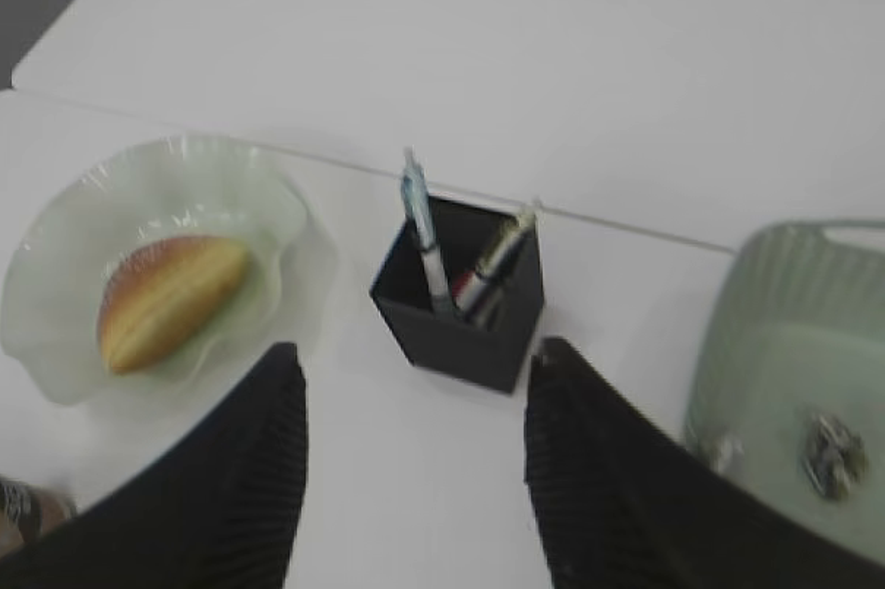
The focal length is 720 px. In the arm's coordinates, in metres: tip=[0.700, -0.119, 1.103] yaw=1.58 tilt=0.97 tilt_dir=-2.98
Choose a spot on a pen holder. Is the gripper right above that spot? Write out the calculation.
Pen holder: pixel (483, 355)
Where the gripper would land: (526, 548)
Error right in the image ≈ -0.012 m
Error up in the image ≈ 0.091 m
Image right, in the arm's axes = (cos(yaw), sin(yaw)) = (cos(1.58), sin(1.58)) = (-0.009, 1.000)
Image up, in the arm's axes = (-sin(yaw), cos(yaw)) = (-1.000, -0.009)
Move = error right × image right + error up × image up = -0.012 × (-0.009, 1.000) + 0.091 × (-1.000, -0.009) = (-0.091, -0.013) m
Goal = tip + move = (0.700, -0.119) + (-0.091, -0.013) = (0.609, -0.132) m
Distance to move = √((-0.091)² + (-0.013)²) = 0.092 m
Lined up (within 0.02 m)? 0.092 ≥ 0.02, so no
